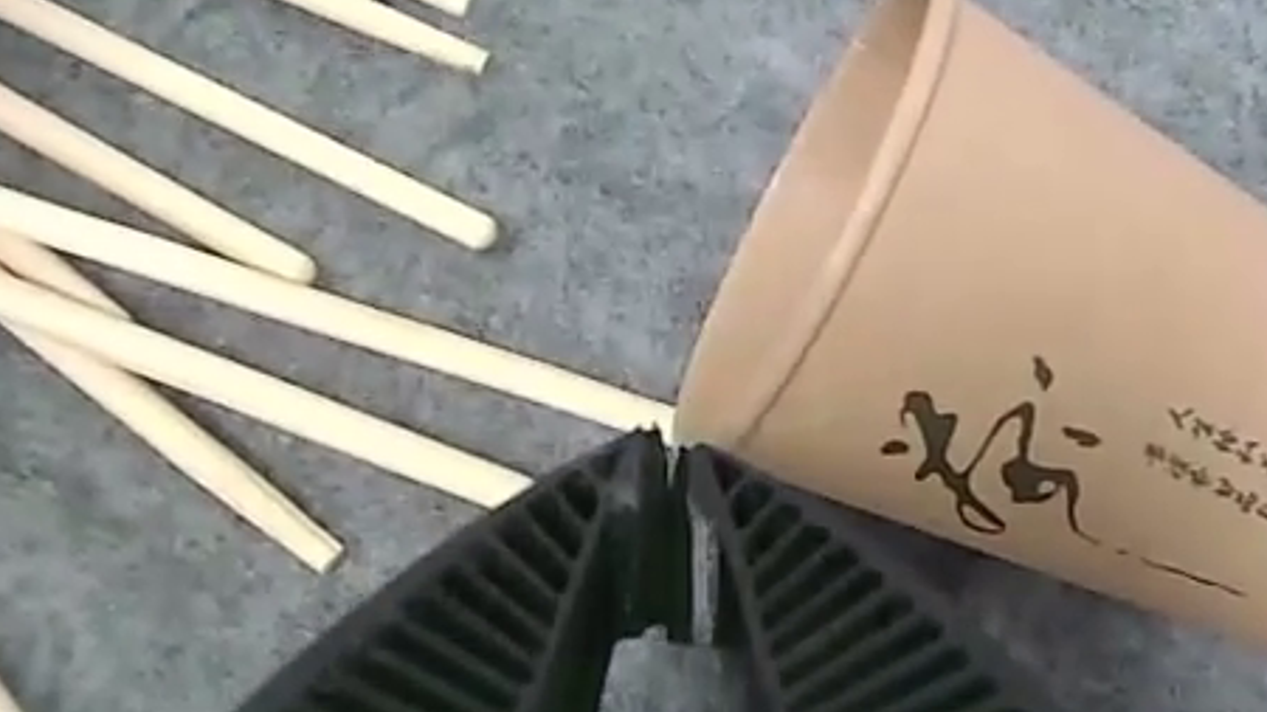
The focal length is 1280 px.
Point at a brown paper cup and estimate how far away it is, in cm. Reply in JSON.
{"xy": [1006, 330], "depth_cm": 12.6}
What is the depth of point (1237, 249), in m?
0.136
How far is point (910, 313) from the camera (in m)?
0.124
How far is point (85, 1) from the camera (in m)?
0.168
